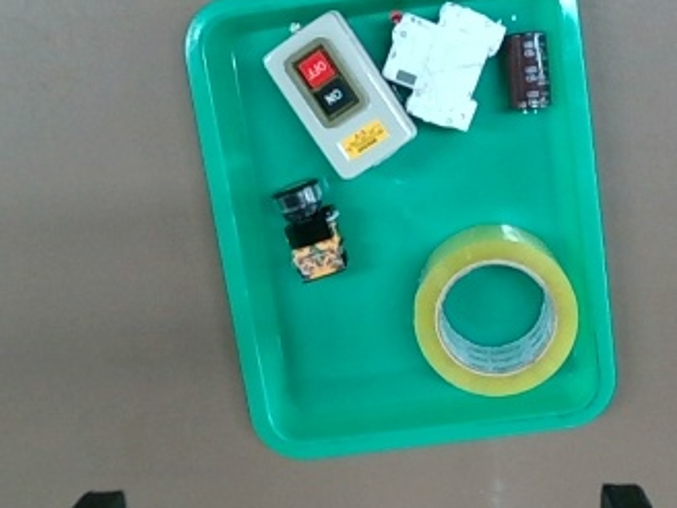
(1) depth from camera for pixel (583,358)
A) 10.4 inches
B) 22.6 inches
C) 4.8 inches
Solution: B) 22.6 inches
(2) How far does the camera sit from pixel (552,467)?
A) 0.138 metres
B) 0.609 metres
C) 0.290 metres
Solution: B) 0.609 metres
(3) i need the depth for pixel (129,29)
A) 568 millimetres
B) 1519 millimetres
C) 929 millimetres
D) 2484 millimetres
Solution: A) 568 millimetres
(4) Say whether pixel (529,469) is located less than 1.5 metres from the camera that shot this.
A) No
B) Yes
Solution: B) Yes
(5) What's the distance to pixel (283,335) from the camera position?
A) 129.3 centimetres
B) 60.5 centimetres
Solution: B) 60.5 centimetres
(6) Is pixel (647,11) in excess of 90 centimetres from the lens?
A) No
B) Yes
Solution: A) No
